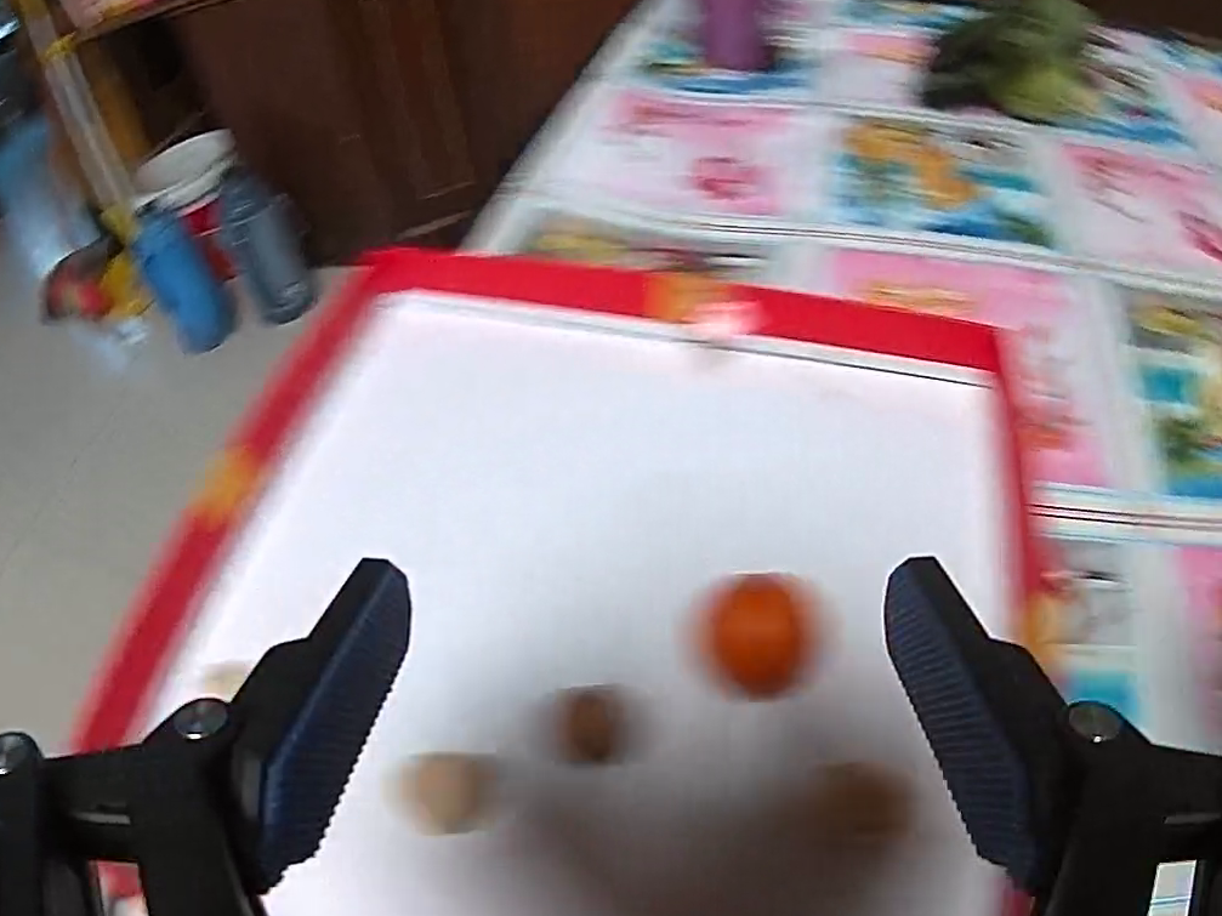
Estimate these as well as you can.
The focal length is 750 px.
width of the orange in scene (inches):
1
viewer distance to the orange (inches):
7
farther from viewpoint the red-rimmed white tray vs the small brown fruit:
red-rimmed white tray
